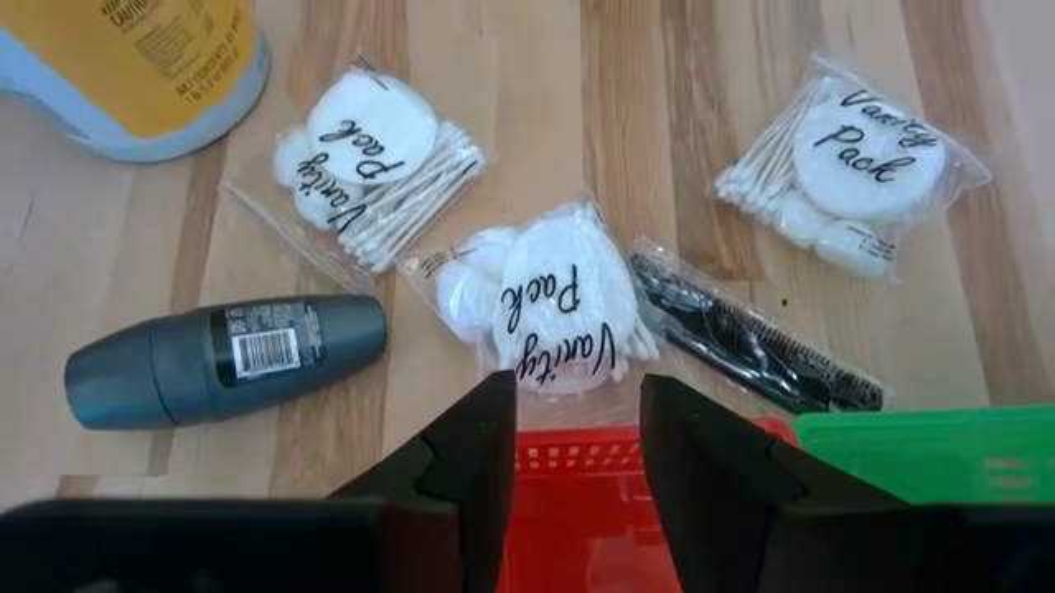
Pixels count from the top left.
Of the black comb at (752, 338) and the grey roll-on at (223, 354), the more distant from the viewpoint is the black comb.
The breadth of the grey roll-on at (223, 354) is about 4.4 cm.
Taking depth into account, the black comb at (752, 338) and the grey roll-on at (223, 354) are 21.9 cm apart.
